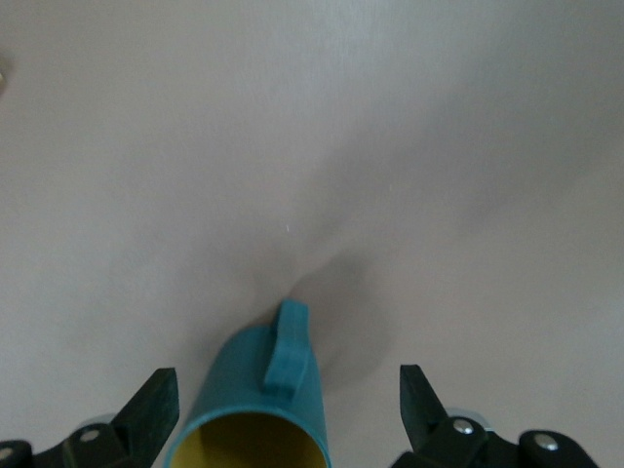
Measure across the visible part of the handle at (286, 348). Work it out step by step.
True size ≈ 1.7 cm
Endpoints: (274, 347), (310, 352)
Apparent size = √((310 - 274)² + (352 - 347)²) = 36 px
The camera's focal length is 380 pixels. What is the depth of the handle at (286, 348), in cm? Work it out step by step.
Depth = focal length · true size / apparent size = 380 · 1.7 / 36 = 17.9 cm
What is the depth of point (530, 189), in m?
0.249
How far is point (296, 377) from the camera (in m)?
0.176
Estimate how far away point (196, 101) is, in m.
0.233
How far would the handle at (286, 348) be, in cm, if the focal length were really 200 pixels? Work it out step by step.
Depth = focal length · true size / apparent size = 200 · 1.7 / 36 = 9.4 cm
